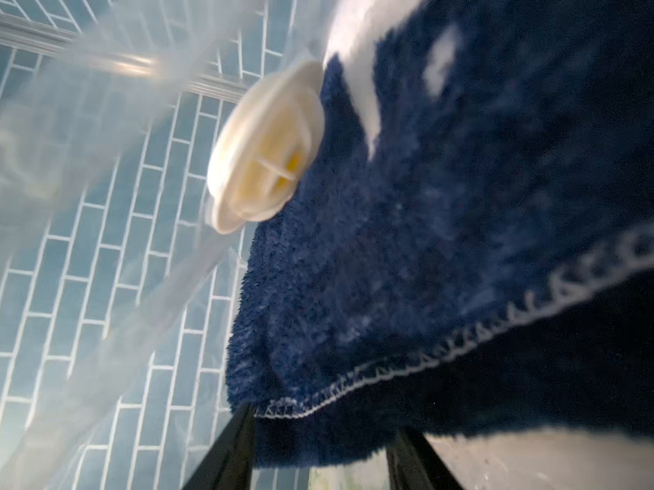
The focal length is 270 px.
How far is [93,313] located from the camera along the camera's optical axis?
458mm

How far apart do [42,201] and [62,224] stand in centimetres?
5.0

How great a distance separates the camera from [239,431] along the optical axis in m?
0.075

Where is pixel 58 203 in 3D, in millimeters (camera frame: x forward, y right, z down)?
(466, -481, -69)

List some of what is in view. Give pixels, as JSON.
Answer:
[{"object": "blanket", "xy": [467, 254]}]

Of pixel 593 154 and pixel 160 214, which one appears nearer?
pixel 593 154

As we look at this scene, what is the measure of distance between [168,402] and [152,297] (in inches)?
7.04

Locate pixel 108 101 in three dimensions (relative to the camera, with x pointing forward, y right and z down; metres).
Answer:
(0.515, -0.425, -0.259)

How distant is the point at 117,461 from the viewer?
437mm

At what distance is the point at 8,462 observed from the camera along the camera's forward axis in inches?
15.57

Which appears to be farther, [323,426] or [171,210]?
[171,210]

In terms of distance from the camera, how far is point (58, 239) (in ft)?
1.502

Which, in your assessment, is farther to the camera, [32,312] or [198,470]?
[32,312]

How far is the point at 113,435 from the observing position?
0.440m

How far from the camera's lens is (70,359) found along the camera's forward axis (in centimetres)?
43.8

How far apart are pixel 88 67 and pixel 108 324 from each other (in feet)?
1.510

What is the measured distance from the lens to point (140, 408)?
458mm

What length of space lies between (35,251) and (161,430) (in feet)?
1.194
